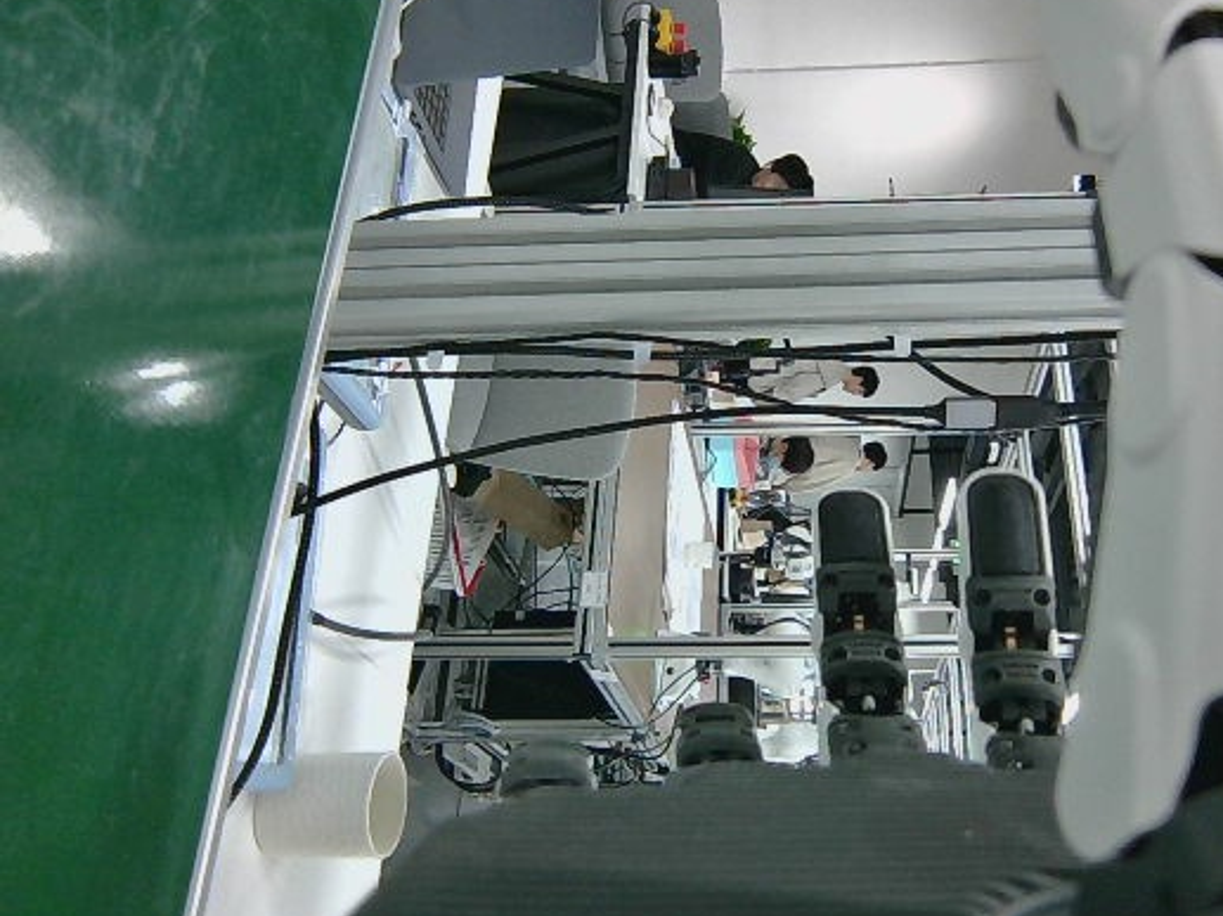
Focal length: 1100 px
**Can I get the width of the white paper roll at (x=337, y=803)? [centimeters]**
7.8 cm

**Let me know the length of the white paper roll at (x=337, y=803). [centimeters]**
12.6 cm

